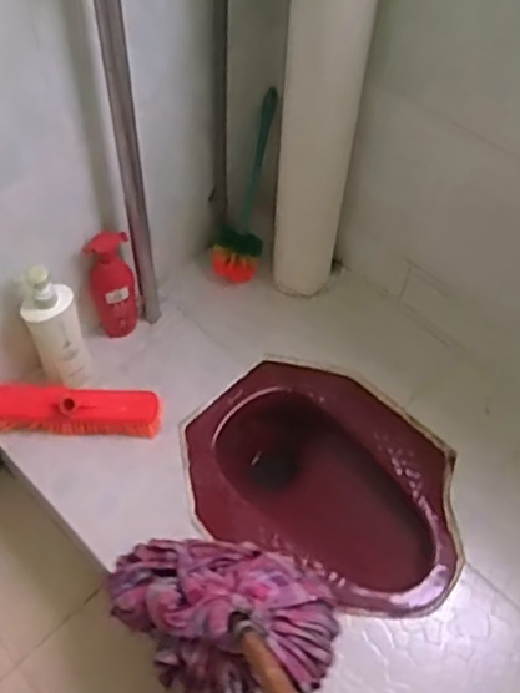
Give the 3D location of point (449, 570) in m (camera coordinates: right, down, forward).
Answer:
(0.295, 0.350, 1.135)

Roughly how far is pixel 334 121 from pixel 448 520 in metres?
0.647

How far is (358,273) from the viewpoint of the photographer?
4.466 ft

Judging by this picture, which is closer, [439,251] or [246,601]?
[246,601]

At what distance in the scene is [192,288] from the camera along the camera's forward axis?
1.373 m

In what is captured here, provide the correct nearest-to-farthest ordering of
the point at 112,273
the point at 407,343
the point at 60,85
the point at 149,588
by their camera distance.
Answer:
the point at 60,85 → the point at 149,588 → the point at 112,273 → the point at 407,343

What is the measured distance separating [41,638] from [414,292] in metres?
0.888

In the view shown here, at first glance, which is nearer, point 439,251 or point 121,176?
point 121,176

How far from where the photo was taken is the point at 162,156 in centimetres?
115.6

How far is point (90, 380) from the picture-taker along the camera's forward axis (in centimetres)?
125.5

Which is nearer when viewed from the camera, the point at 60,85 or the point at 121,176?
the point at 60,85

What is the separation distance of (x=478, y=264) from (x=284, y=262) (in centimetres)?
34.4

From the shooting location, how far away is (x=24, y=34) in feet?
2.757

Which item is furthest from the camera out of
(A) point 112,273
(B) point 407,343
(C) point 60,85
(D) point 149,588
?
(B) point 407,343

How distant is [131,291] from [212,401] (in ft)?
0.785

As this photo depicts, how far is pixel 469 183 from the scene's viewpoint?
1.089 metres

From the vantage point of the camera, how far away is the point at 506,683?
104.5 centimetres

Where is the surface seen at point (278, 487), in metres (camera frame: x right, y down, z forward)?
(0.032, 0.251, 1.271)

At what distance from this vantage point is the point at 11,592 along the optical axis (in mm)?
1240

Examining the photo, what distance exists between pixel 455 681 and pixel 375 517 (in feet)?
0.893

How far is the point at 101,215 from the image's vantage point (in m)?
1.094

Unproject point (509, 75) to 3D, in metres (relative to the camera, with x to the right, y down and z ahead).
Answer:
(0.324, -0.353, 0.964)

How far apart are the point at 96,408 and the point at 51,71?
516 millimetres
